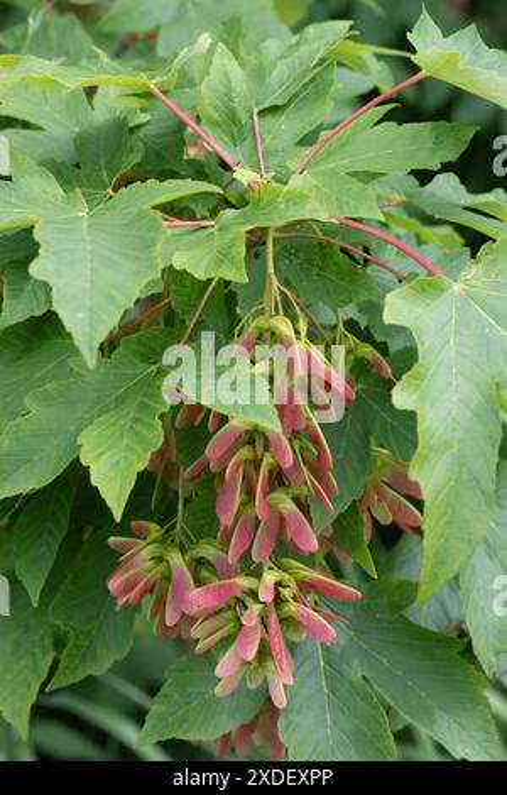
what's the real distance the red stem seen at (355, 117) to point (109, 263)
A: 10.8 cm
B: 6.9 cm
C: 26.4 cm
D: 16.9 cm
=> D: 16.9 cm
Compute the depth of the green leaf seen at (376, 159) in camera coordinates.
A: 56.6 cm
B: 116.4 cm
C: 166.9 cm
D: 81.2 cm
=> D: 81.2 cm
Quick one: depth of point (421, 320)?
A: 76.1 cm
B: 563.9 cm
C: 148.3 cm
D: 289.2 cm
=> A: 76.1 cm
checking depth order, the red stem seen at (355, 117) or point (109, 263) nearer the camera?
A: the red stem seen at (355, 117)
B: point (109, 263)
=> B: point (109, 263)
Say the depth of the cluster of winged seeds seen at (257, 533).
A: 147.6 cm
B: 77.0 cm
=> B: 77.0 cm
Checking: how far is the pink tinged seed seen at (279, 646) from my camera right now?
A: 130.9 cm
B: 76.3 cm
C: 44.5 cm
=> B: 76.3 cm
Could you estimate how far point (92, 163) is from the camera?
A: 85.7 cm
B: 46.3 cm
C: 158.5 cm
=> A: 85.7 cm
